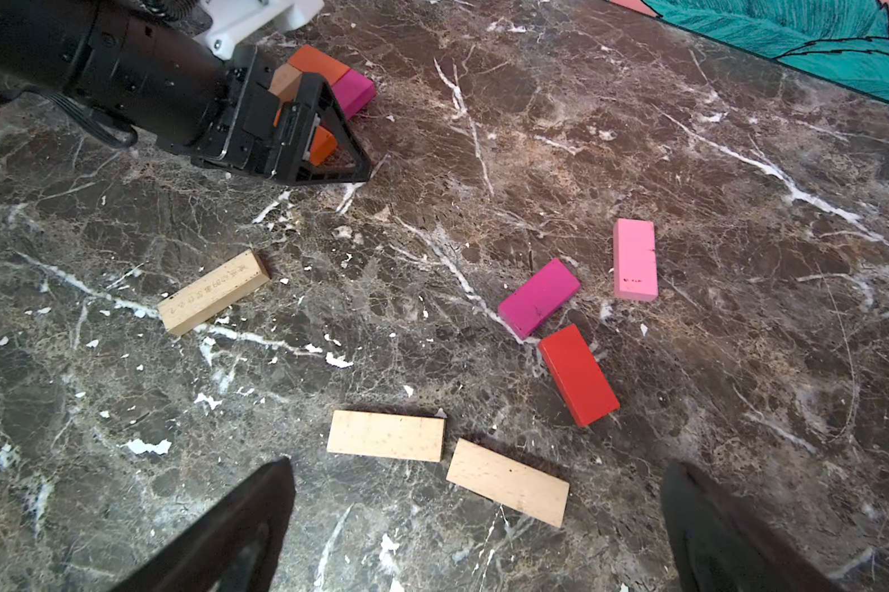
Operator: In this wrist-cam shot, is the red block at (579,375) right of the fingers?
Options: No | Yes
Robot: Yes
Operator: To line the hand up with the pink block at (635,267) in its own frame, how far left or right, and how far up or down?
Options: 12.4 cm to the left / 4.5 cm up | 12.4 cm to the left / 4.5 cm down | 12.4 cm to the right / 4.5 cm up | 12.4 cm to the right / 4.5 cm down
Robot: 12.4 cm to the right / 4.5 cm down
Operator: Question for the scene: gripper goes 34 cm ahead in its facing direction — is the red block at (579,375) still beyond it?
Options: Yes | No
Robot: No
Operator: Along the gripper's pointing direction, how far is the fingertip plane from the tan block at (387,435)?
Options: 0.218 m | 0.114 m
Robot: 0.114 m
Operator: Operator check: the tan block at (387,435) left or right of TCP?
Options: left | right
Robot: left
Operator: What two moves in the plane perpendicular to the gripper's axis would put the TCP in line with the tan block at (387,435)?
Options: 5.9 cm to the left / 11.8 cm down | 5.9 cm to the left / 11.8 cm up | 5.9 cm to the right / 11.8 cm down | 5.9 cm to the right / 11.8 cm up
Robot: 5.9 cm to the left / 11.8 cm down
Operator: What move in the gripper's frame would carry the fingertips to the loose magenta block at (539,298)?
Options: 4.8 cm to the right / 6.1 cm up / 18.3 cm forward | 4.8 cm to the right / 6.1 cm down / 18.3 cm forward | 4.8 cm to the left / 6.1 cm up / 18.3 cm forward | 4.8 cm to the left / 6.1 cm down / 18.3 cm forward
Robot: 4.8 cm to the right / 6.1 cm down / 18.3 cm forward
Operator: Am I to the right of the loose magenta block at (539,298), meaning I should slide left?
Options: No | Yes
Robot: No
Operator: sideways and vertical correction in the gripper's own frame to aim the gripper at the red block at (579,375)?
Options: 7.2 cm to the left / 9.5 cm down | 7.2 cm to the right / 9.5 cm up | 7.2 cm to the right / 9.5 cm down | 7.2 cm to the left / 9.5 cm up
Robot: 7.2 cm to the right / 9.5 cm down
